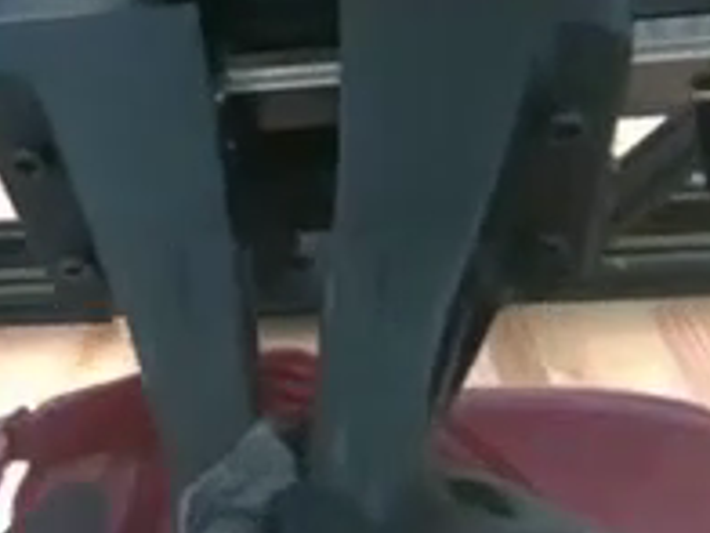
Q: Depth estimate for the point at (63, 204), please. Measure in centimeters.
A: 14.2 centimeters.
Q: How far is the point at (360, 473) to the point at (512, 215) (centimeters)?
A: 3.9 centimeters.
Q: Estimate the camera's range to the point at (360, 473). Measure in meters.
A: 0.123 meters.
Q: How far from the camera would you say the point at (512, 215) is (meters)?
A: 0.146 meters.
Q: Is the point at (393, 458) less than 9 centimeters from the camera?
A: No.
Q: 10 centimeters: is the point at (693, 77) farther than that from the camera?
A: Yes.
